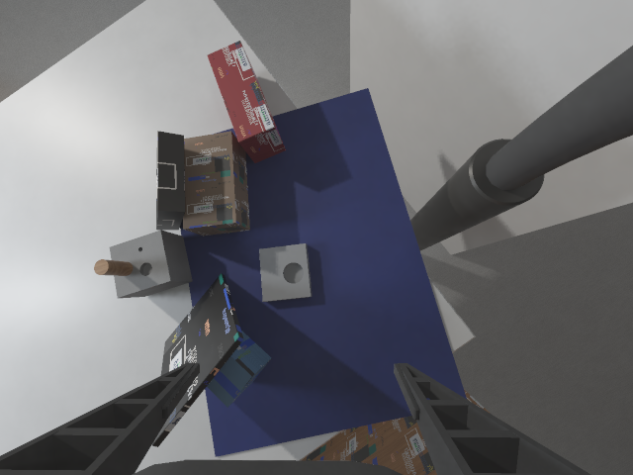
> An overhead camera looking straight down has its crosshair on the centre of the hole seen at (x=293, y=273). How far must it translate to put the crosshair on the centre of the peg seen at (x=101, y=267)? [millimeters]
210mm
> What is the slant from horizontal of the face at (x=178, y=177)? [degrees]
36°
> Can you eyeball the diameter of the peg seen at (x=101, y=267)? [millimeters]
18mm
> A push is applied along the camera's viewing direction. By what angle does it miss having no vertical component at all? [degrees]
79°
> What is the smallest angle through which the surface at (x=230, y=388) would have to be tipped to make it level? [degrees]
0°
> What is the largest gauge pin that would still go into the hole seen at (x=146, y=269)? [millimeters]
17mm
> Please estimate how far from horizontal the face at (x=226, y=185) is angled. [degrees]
0°
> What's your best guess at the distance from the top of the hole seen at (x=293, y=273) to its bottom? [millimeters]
10mm
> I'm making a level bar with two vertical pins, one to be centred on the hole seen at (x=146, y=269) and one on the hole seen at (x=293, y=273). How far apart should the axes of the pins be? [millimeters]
183mm
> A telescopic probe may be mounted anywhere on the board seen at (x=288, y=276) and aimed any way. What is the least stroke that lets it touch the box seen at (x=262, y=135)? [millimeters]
131mm
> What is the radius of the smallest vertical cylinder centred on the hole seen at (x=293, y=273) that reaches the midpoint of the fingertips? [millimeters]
71mm
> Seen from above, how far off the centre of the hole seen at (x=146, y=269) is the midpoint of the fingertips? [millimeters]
239mm
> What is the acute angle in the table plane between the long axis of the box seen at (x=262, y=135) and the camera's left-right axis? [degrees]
69°
